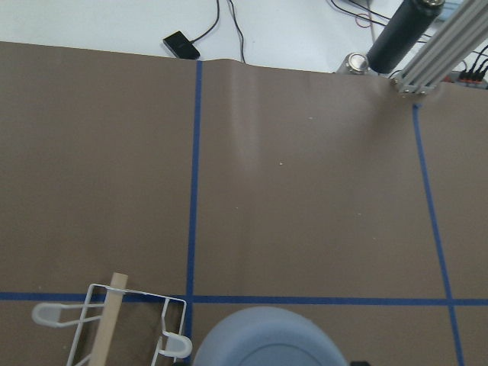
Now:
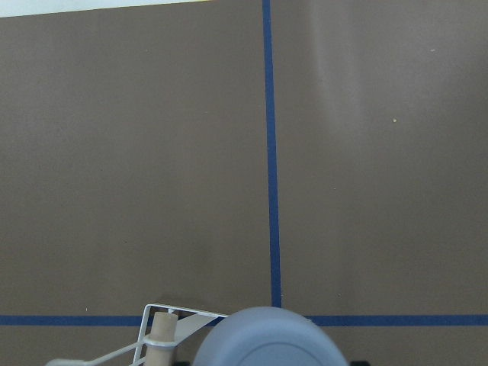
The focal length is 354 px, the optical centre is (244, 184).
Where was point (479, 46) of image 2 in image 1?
[339, 119]
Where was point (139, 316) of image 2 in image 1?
[83, 294]
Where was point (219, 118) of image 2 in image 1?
[158, 148]
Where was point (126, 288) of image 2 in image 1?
[73, 272]
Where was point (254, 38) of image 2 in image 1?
[189, 91]
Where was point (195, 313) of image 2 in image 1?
[129, 292]
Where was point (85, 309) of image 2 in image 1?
[37, 288]
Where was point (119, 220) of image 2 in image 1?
[71, 220]
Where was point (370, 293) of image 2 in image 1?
[254, 280]
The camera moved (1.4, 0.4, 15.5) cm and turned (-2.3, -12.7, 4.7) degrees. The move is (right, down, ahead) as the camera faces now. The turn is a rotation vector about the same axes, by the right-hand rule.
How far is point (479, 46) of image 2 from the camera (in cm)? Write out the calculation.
In image 1: (339, 119)
Lens distortion: small
With the camera's turn undone = (339, 119) rotated by (2.3, 12.7, -4.7) degrees = (424, 86)
Disparity in x = 424 - 479 = -55 px
Pixels from centre = 424 - 244 = 180 px
Depth = (focal length · move right - pixels from centre · move ahead) / disparity = (354 · 1.4 - 180 · 15.5) / (-55) = (495.6 - 2790) / (-55) = -2294.4 / (-55) = 41.7 cm
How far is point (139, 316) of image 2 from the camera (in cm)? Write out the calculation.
In image 1: (83, 294)
Lens distortion: small
With the camera's turn undone = (83, 294) rotated by (2.3, 12.7, -4.7) degrees = (180, 280)
Disparity in x = 180 - 139 = 41 px
Pixels from centre = 180 - 244 = -64 px
Depth = (focal length · move right - pixels from centre · move ahead) / disparity = (354 · 1.4 - (-64) · 15.5) / 41 = (495.6 - (-992)) / 41 = 1487.6 / 41 = 36.3 cm
